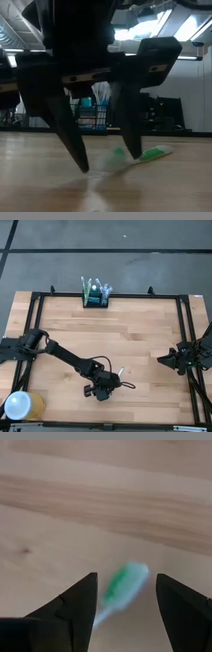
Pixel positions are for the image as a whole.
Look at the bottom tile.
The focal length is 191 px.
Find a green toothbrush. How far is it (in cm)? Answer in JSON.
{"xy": [122, 587], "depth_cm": 12.2}
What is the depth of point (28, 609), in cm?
13.6
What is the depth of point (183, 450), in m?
0.13
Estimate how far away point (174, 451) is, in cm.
13.1
